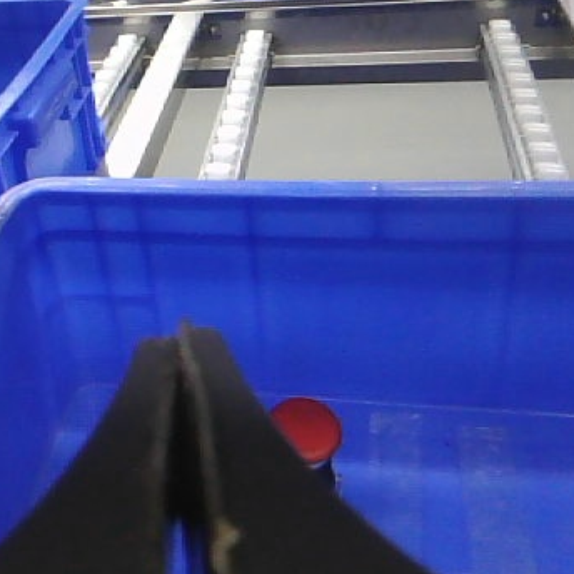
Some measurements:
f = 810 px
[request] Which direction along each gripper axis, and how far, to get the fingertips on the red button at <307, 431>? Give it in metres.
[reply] It's 0.069 m right, 0.194 m down and 0.239 m forward in the gripper's frame.
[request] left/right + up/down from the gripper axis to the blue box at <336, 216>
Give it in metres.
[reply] Aligning the claw with the blue box at <336, 216> in the gripper's own frame takes 0.091 m right and 0.105 m down.
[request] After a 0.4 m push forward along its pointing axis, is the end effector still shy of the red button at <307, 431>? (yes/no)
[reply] no
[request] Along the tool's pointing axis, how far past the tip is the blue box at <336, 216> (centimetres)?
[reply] Around 30.3 cm forward.
